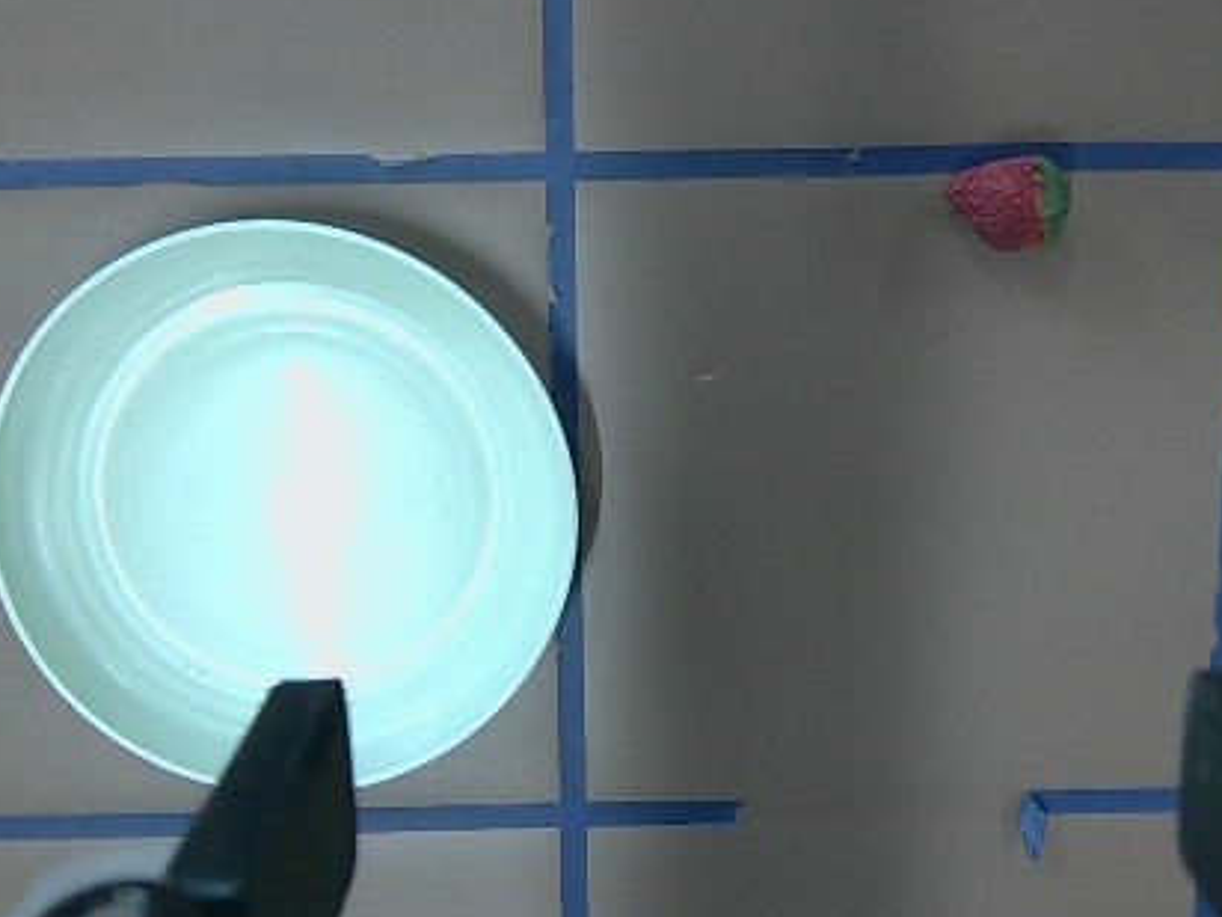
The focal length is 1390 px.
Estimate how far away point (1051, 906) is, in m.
0.523
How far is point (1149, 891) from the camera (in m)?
0.523
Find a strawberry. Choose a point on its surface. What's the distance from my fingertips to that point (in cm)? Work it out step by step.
Where the fingertips would meet: at (764, 711), depth ≈ 15.9 cm
Strawberry: at (1012, 200), depth ≈ 44.0 cm
Forward = object depth - fingertip depth = 44.0 - 15.9 = 28.1 cm
Right of the fingertips ≈ 9.9 cm
Down from the fingertips ≈ -9.4 cm
Distance = sqrt(forward^2 + right^2 + down^2) = sqrt(28.1^2 + 9.9^2 + (-9.4)^2) = 31.2 cm
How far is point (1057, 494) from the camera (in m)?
0.492
